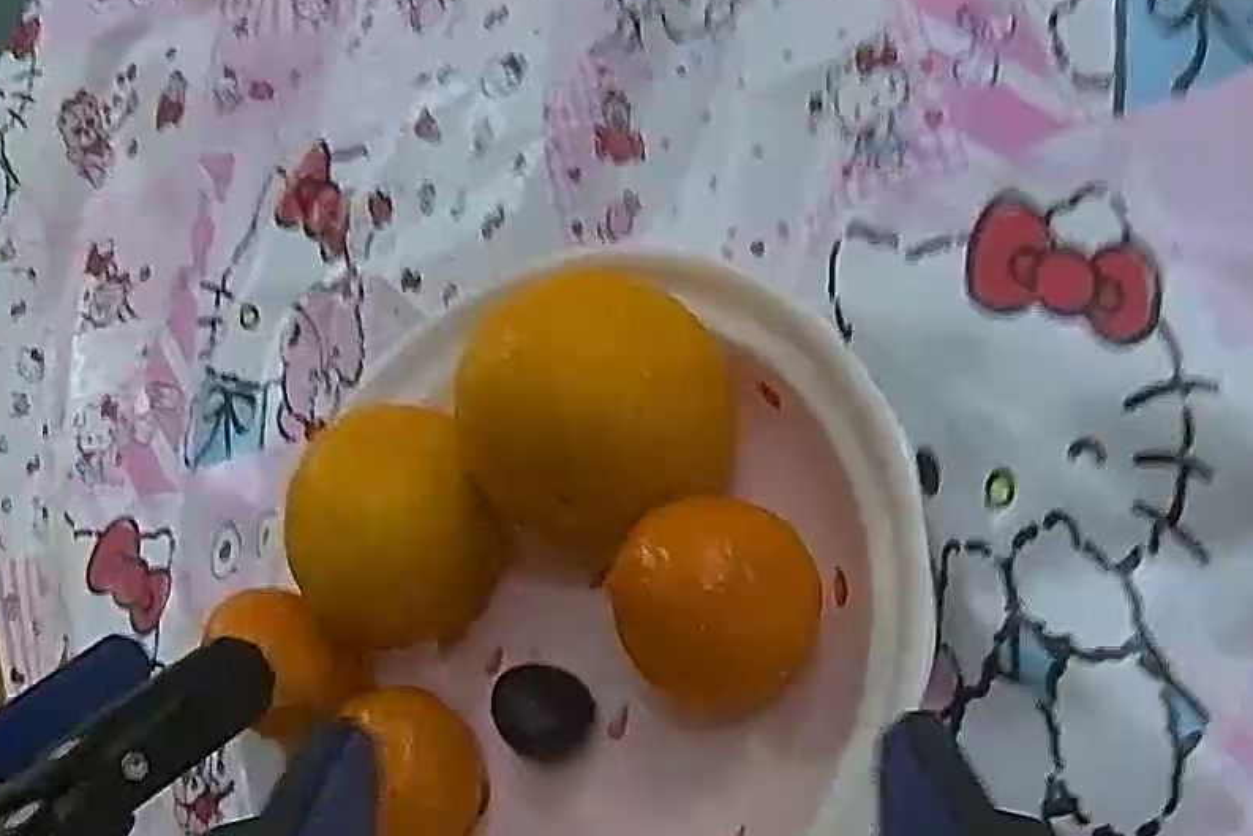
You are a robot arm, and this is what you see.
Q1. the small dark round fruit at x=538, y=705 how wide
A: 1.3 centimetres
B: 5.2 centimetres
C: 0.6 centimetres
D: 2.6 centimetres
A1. D

